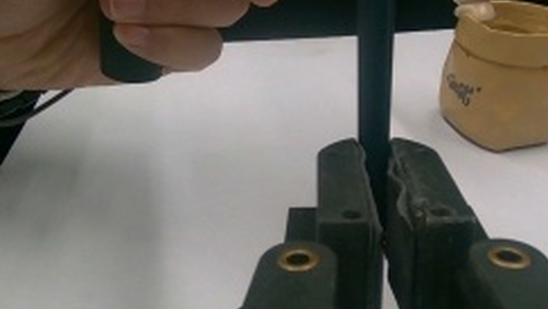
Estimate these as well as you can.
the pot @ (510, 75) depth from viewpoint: 27.0 cm
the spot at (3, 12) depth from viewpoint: 19.0 cm
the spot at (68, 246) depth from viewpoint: 23.7 cm
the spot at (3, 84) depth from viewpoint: 22.2 cm
